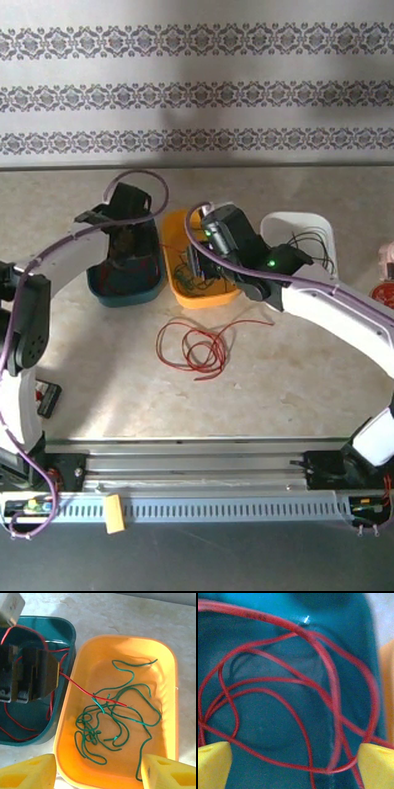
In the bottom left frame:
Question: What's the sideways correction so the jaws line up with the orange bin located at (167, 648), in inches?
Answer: right 4.5 in

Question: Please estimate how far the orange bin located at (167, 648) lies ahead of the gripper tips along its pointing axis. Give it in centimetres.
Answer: 21.6 cm

